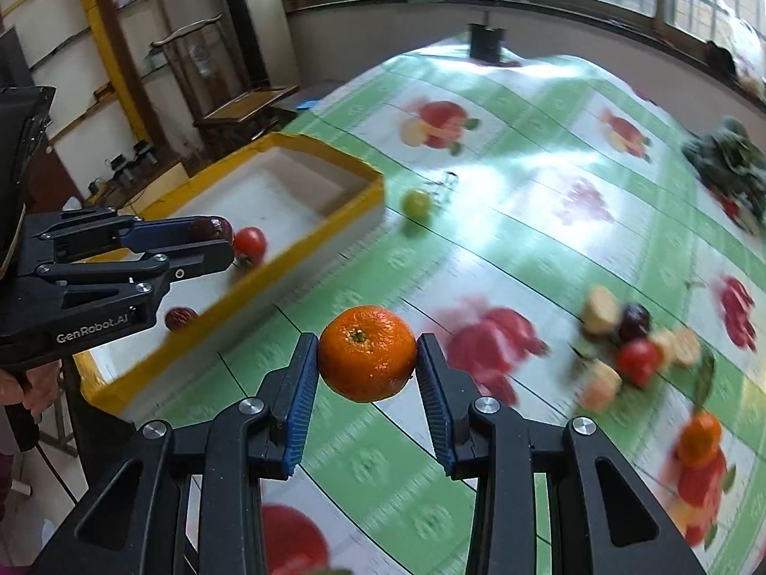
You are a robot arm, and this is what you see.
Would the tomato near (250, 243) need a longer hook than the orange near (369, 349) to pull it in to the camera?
yes

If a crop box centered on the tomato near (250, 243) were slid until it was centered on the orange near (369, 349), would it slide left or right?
right

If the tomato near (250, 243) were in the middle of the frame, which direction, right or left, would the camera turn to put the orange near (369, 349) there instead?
right

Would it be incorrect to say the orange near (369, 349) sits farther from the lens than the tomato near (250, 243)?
yes

